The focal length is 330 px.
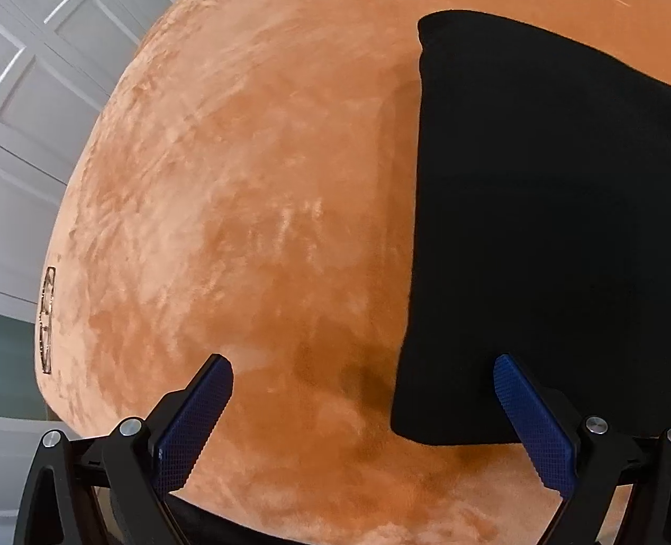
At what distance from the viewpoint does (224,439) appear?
171mm

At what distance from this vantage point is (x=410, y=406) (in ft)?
0.416

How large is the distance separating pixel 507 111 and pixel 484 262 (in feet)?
0.257

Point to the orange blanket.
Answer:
[266, 185]

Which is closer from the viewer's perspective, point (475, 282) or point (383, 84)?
point (475, 282)

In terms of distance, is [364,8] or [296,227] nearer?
[296,227]

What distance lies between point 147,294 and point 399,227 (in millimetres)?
191

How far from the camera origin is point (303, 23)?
271 mm

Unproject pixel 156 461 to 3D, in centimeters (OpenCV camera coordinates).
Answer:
(-4.6, 4.7, 6.4)

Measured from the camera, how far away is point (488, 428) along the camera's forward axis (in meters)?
0.113

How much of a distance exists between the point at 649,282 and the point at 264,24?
425 mm

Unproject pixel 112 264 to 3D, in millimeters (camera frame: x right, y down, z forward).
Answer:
(-208, -7, 255)

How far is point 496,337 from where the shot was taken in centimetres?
11.8

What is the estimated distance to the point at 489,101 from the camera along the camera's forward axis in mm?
135

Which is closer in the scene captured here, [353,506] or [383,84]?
[353,506]

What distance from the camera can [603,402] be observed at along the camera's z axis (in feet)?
0.323

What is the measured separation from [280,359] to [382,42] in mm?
250

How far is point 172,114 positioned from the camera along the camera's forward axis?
29.7cm
